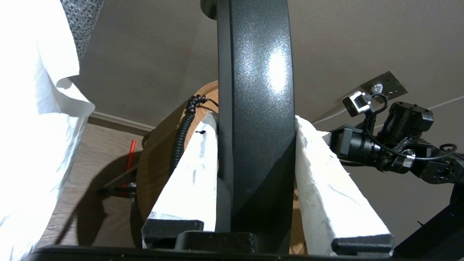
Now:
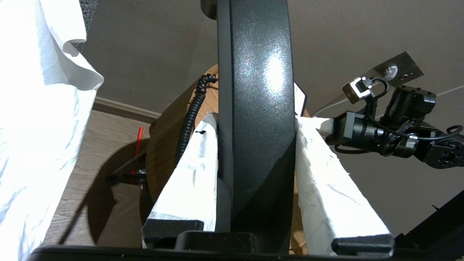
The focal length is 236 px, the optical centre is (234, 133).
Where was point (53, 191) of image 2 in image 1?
[42, 214]
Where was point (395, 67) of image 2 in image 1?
[380, 85]
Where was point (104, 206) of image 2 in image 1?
[94, 220]
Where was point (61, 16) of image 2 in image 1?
[56, 55]
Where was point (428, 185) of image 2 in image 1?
[415, 199]
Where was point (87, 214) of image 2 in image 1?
[76, 229]
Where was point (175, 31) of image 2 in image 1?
[168, 50]
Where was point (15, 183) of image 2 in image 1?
[4, 208]
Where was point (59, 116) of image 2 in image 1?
[51, 143]
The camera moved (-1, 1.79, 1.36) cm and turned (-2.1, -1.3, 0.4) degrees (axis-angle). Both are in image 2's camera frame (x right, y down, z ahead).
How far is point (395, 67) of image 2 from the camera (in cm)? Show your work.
Same point in image 1: (380, 85)
Lens distortion: small
With the camera's turn undone = (380, 85) rotated by (2.1, 1.3, -0.4) degrees = (388, 74)
Parallax in x = 388 − 395 = -7 px, too small to triangulate
Depth ≈ 70.6 cm
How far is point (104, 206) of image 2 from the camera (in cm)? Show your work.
Same point in image 1: (94, 220)
Lens distortion: small
With the camera's turn undone = (94, 220) rotated by (2.1, 1.3, -0.4) degrees = (103, 210)
Parallax in y = 210 − 206 = 4 px, too small to triangulate
Depth ≈ 76.9 cm
